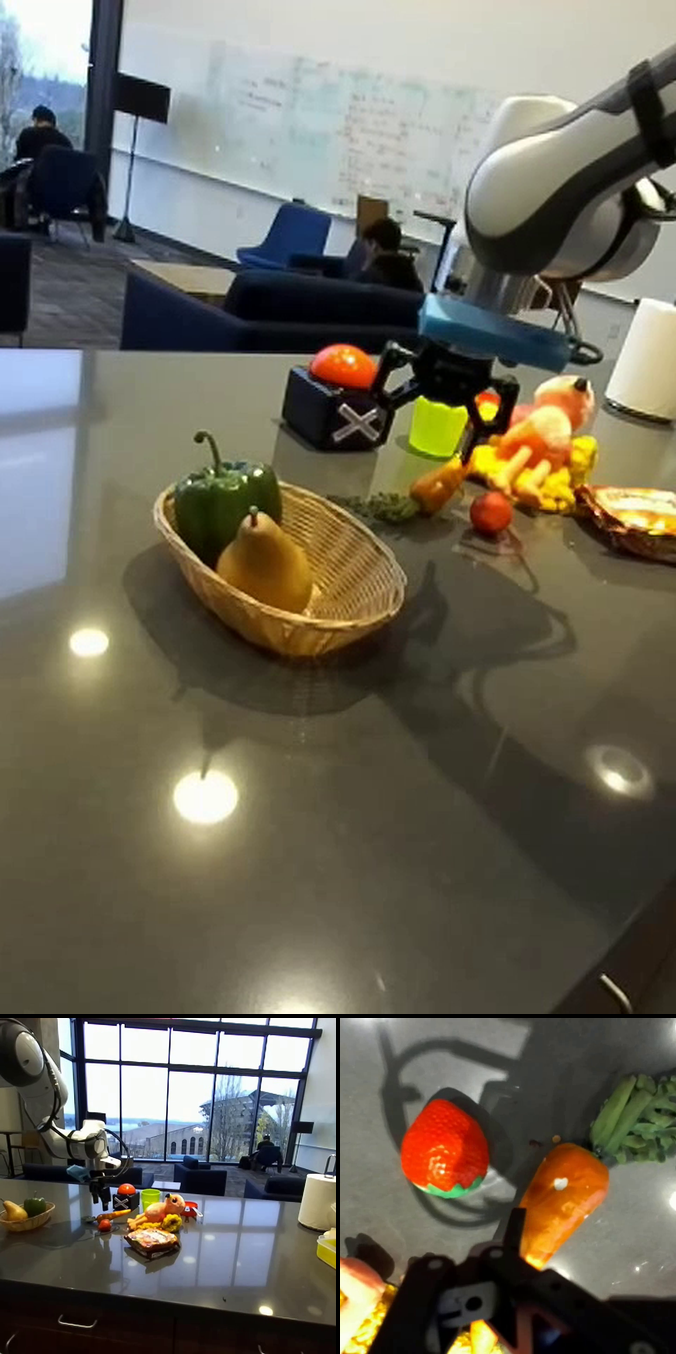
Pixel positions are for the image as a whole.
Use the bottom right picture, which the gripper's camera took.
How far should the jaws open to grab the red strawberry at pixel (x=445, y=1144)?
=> 4.5 cm
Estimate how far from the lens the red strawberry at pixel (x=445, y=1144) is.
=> 16.7 cm
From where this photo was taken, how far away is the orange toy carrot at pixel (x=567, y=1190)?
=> 17.9 cm
